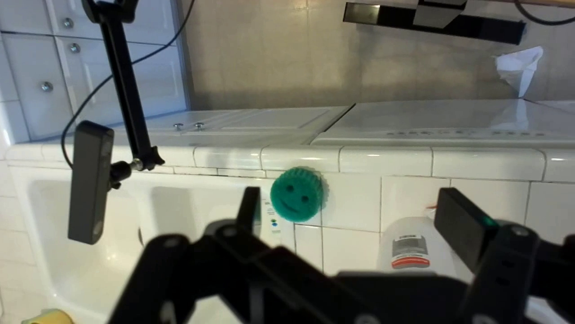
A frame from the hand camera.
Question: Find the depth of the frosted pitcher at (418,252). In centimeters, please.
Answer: Roughly 47.6 cm.

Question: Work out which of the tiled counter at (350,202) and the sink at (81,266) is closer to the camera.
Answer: The tiled counter is closest.

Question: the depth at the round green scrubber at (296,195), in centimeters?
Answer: Looks like 61.3 cm.

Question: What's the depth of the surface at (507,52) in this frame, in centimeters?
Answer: That's 126.6 cm.

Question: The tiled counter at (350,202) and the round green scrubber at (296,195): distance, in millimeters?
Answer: approx 105 mm

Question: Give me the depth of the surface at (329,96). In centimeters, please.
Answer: About 155.0 cm.

